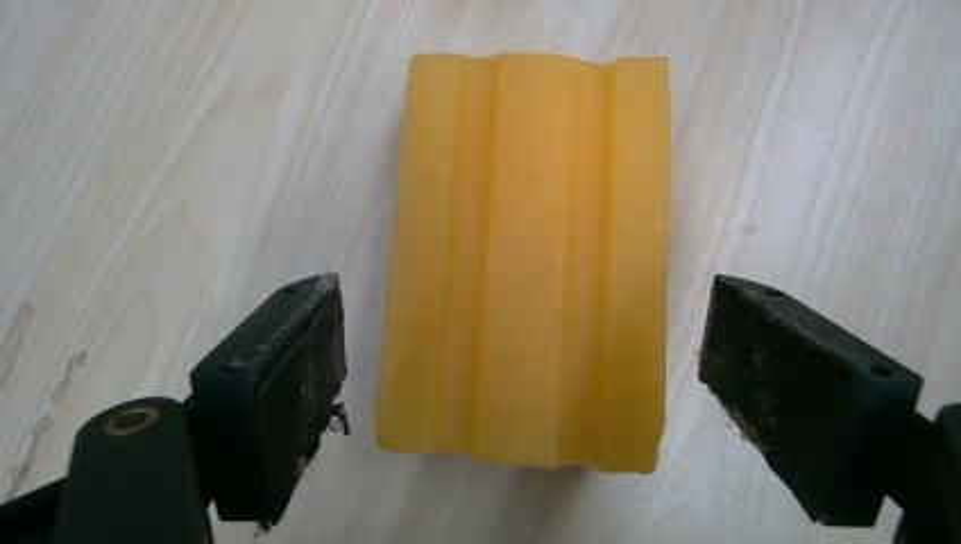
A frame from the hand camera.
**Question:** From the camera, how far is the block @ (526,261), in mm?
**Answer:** Somewhere near 122 millimetres.

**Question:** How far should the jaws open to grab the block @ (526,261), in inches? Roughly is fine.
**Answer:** 3 inches wide.

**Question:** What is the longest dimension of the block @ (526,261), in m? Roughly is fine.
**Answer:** It comes to about 0.10 metres.

